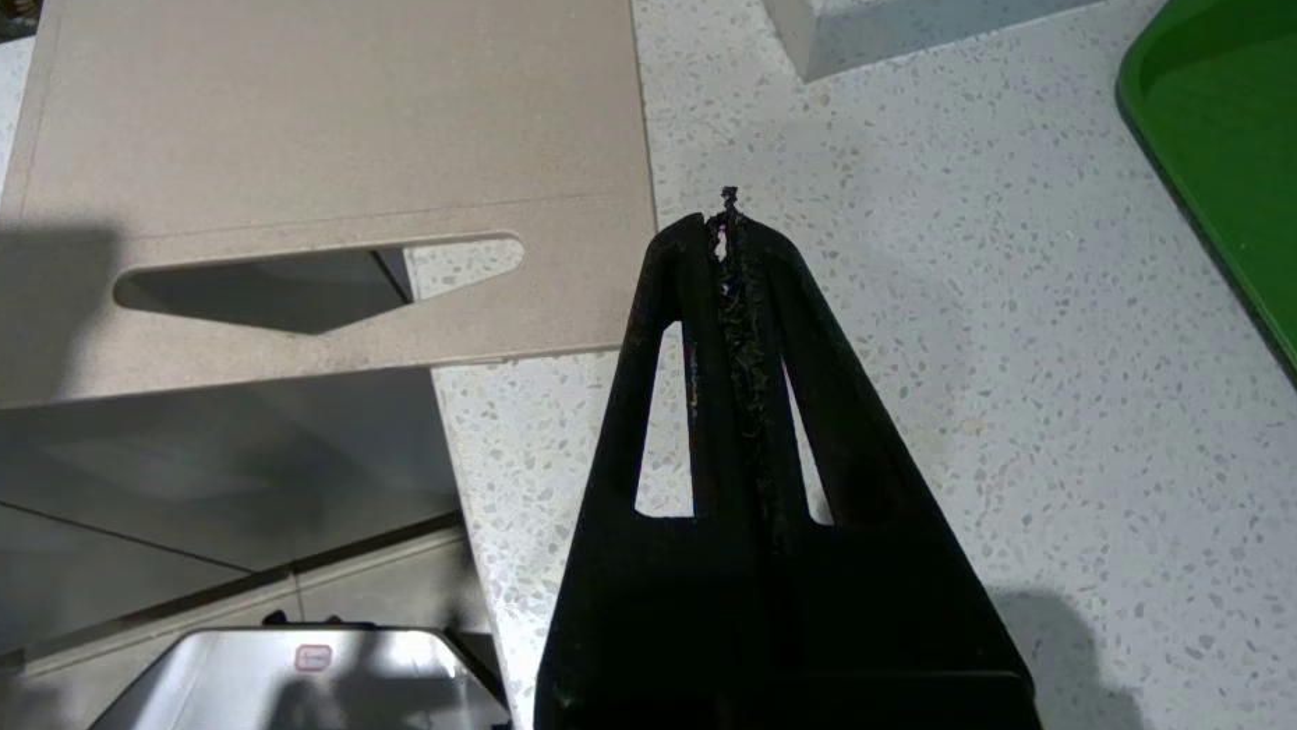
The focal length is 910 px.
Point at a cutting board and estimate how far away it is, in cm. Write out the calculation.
Location: (335, 63)
Opposite edges: (27, 89), (638, 89)
Span in the image = 638 − 27 = 611 px
True span ≈ 25.8 cm
Distance = focal length × true span ÷ span in the image = 910 × 25.8 ÷ 611 = 38.4 cm
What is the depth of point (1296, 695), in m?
0.28
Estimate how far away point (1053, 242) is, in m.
0.35
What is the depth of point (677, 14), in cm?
39.3
